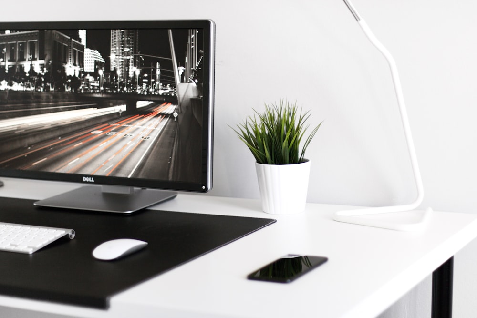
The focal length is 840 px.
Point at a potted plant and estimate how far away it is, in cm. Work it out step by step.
Location: (280, 155)
Opposite edges: (273, 104), (286, 213)
Size in pixels = sqrt((286 - 273)**2 + (213 - 104)**2) = 110 px
Real size ~ 22.5 cm
Distance = focal length * real size / size in pixels = 840 * 22.5 / 110 = 171.8 cm
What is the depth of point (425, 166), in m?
1.805
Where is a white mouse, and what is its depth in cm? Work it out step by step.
Location: (117, 248)
Opposite edges: (92, 254), (147, 242)
Size in pixels = sqrt((147 - 92)**2 + (254 - 242)**2) = 56 px
Real size ~ 9.5 cm
Distance = focal length * real size / size in pixels = 840 * 9.5 / 56 = 142.5 cm
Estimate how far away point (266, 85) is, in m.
1.931
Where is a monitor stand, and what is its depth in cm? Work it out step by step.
Location: (108, 198)
Opposite edges: (35, 202), (175, 197)
Size in pixels = sqrt((175 - 35)**2 + (202 - 197)**2) = 140 px
Real size ~ 30.4 cm
Distance = focal length * real size / size in pixels = 840 * 30.4 / 140 = 182.4 cm
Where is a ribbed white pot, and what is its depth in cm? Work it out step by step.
Location: (283, 187)
Opposite edges: (275, 213), (290, 164)
Size in pixels = sqrt((290 - 275)**2 + (213 - 164)**2) = 51 px
Real size ~ 10.5 cm
Distance = focal length * real size / size in pixels = 840 * 10.5 / 51 = 172.9 cm
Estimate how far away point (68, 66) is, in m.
1.793
